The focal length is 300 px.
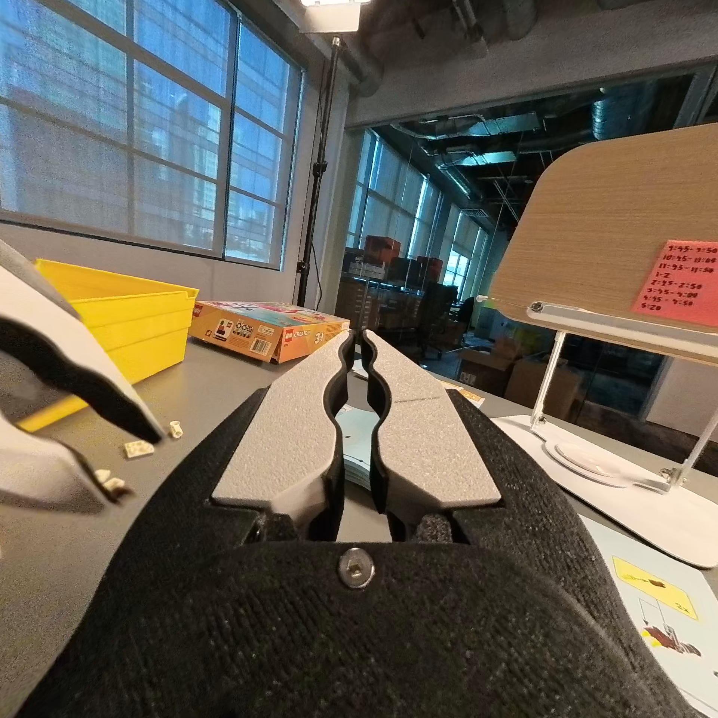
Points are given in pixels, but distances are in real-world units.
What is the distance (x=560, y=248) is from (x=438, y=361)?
3732mm

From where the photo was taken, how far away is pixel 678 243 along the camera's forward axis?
29.9 cm

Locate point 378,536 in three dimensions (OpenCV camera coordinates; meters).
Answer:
(0.013, 0.118, 0.200)

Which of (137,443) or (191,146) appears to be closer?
(137,443)

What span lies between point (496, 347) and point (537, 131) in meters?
2.709

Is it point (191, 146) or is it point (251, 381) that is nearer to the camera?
point (251, 381)

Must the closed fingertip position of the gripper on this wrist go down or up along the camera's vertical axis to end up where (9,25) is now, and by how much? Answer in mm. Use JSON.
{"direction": "up", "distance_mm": 1942}

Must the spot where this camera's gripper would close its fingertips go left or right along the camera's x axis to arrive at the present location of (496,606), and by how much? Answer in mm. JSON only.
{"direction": "right", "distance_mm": 21}

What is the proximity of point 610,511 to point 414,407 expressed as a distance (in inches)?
11.79

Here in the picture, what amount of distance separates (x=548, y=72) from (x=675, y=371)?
9.283 feet

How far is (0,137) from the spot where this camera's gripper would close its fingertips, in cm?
309.0

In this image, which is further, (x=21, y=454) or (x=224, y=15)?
(x=224, y=15)

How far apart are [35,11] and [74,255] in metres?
1.401

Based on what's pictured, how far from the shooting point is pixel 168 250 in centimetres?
266.5

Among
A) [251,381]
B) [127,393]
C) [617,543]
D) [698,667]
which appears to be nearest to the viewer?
[127,393]

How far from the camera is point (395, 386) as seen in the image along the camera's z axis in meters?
0.097

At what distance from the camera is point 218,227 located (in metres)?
3.004

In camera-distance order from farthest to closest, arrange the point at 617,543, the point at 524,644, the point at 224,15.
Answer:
the point at 224,15 > the point at 617,543 > the point at 524,644

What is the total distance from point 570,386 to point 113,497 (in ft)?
9.431

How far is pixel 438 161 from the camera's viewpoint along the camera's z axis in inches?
171.21

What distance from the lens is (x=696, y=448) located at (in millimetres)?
302

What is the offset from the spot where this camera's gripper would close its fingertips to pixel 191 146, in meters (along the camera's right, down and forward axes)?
(-1.465, -1.845, 2.485)

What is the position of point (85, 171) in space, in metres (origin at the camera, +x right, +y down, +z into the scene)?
(-1.979, -1.357, 2.176)

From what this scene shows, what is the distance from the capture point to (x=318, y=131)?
3383 millimetres

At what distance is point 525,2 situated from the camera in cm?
201.5

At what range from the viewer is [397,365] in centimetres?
10.7

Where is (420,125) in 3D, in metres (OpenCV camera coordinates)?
(0.712, -2.703, 3.487)
